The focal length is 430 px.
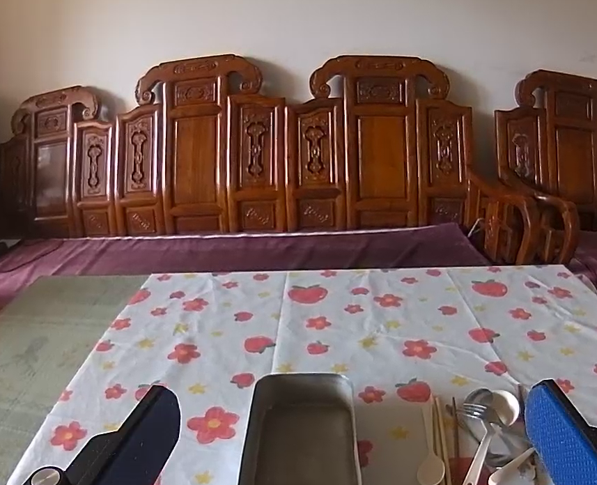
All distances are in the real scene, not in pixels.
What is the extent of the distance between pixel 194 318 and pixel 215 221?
86.8cm

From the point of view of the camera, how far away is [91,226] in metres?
1.668

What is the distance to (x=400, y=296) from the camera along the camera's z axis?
829 millimetres

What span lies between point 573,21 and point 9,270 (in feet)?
8.039

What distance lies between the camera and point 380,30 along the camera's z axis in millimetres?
1477

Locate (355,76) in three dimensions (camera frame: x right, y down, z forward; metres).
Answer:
(0.199, -0.620, 1.502)

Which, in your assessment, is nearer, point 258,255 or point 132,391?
point 132,391

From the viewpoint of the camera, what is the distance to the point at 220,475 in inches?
17.30

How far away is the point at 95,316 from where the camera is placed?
0.809 meters

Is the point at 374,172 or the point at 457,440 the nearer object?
the point at 457,440

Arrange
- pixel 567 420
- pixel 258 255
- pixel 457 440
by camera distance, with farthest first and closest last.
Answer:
pixel 258 255 → pixel 457 440 → pixel 567 420

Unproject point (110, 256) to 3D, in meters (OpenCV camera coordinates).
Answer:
(-0.676, 0.041, 1.431)

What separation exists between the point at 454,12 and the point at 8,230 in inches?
84.37

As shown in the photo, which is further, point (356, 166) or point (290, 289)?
point (356, 166)

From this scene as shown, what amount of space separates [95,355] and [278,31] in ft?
4.370

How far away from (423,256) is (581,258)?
526mm

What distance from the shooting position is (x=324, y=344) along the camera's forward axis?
2.255 ft

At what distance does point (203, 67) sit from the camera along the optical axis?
1.537 metres

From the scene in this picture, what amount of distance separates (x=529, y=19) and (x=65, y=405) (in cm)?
191.0

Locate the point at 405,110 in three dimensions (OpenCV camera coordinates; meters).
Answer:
(0.385, -0.495, 1.505)

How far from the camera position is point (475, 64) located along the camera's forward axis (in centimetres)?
147.8

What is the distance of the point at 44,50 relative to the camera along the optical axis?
1576mm

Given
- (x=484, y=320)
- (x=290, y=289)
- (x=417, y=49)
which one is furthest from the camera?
(x=417, y=49)
